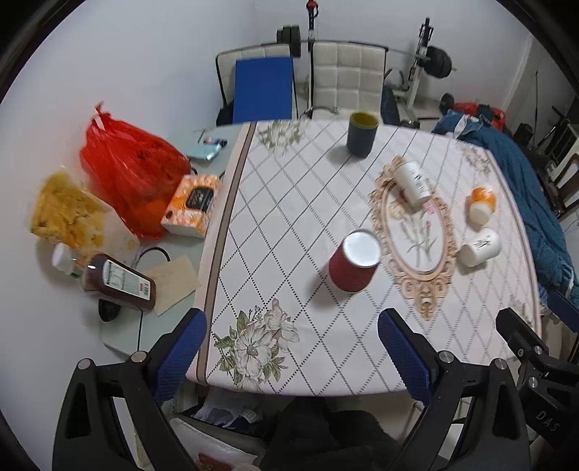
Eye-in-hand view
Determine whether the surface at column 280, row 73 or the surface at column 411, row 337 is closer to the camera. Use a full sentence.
Of the two, the surface at column 280, row 73 and the surface at column 411, row 337, the one nearest the camera is the surface at column 411, row 337.
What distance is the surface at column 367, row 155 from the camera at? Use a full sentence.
The estimated depth of the surface at column 367, row 155 from the camera is 50.9 cm.
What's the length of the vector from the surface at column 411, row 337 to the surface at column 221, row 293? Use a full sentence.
From the surface at column 411, row 337 to the surface at column 221, row 293 it is 37.1 cm.
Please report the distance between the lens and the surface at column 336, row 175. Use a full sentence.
Looking through the camera, the surface at column 336, row 175 is about 49.2 cm away.
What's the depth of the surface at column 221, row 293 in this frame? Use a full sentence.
The estimated depth of the surface at column 221, row 293 from the camera is 40.2 cm.
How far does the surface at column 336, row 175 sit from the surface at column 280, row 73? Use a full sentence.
The straight-line distance between the surface at column 280, row 73 and the surface at column 336, row 175 is 78.9 cm.
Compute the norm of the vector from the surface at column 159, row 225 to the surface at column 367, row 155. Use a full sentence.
The surface at column 159, row 225 and the surface at column 367, row 155 are 52.4 cm apart.
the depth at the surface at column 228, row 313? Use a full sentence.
The range from the camera to the surface at column 228, row 313 is 38.5 cm.
